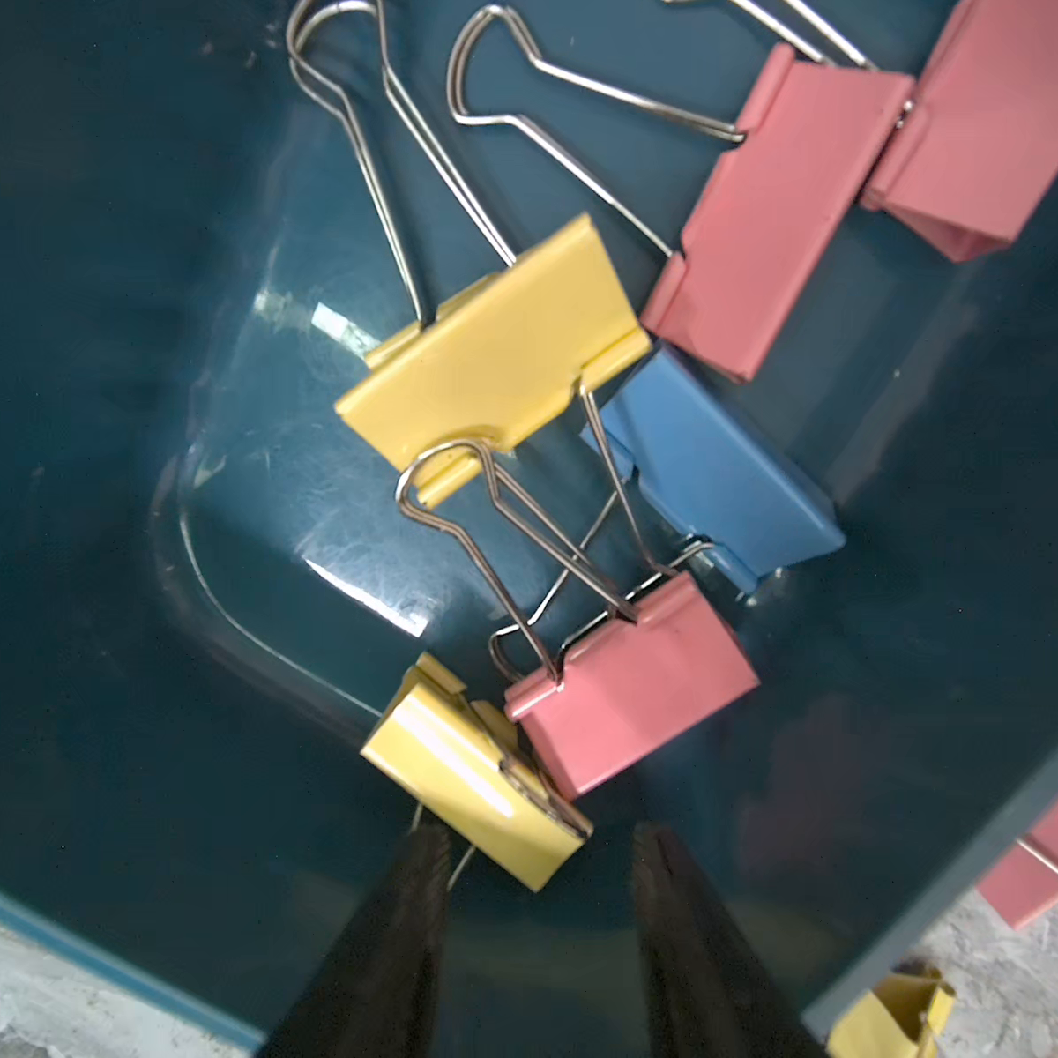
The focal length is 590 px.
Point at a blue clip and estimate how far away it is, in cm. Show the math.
Location: (717, 482)
Edges: (674, 526), (758, 436)
Size in the image = √((758 - 674)² + (526 - 436)²) = 123 px
True size ≈ 2.5 cm
Distance from the camera = focal length × true size / size in the image = 590 × 2.5 / 123 = 12.0 cm
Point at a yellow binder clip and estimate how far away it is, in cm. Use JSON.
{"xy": [476, 372], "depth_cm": 10.2}
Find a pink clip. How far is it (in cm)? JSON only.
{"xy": [1029, 60], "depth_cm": 9.6}
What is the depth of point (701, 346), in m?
0.112
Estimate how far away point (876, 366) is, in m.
0.124
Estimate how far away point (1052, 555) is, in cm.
8.7
